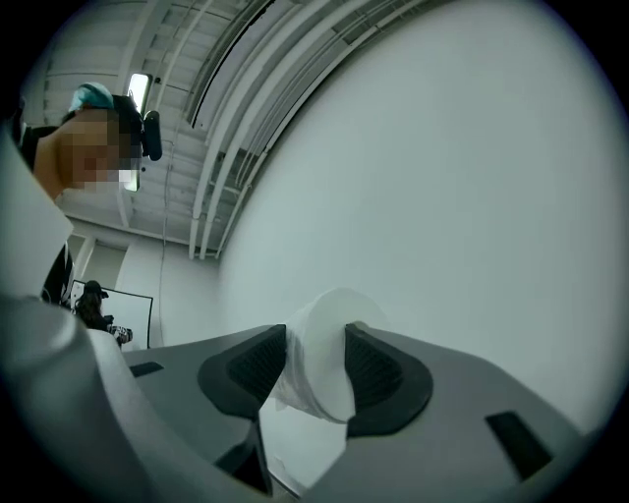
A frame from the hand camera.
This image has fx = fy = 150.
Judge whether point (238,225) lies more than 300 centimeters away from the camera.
no
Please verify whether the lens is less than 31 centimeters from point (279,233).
no
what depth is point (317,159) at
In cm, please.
approximately 60.4 centimeters
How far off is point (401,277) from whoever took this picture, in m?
approximately 0.281 meters
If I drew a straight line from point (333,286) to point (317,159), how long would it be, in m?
approximately 0.546 meters
